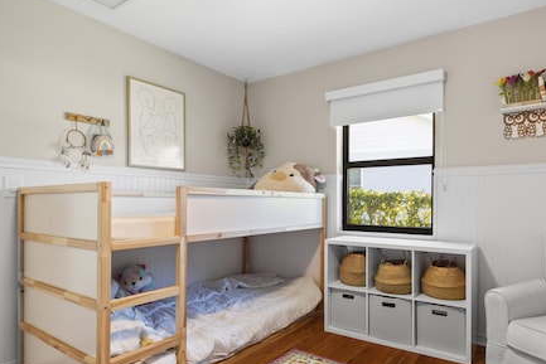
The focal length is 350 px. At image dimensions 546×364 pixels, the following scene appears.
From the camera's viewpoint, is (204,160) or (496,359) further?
(204,160)

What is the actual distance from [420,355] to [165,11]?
286cm

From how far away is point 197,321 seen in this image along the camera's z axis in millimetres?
2331

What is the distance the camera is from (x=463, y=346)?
6.68 ft

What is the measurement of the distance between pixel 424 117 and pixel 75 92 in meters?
2.54

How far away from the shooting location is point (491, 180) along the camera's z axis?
231cm

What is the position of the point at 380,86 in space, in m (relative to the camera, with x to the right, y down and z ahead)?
(0.89, -0.78, 2.83)

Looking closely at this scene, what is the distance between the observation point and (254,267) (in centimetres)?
368

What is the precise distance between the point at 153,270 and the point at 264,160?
1.50 meters

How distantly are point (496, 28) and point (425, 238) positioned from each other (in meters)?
1.59

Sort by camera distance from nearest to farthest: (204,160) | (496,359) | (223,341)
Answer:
1. (496,359)
2. (223,341)
3. (204,160)

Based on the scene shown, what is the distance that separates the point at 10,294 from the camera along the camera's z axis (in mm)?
2271

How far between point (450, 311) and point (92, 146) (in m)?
2.65

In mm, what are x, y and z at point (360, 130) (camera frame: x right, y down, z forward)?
(806, -464, 3153)

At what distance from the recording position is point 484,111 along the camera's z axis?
2.37 metres

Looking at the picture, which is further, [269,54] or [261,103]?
[261,103]

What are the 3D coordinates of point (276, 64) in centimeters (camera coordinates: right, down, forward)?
(6, -107, 334)

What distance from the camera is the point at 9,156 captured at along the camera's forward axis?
7.50 ft

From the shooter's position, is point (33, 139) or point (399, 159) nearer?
point (33, 139)

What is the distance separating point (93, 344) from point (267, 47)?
240cm

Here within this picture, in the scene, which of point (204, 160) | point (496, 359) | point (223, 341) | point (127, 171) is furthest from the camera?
point (204, 160)

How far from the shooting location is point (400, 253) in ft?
8.83

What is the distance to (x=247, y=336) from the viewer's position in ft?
7.61
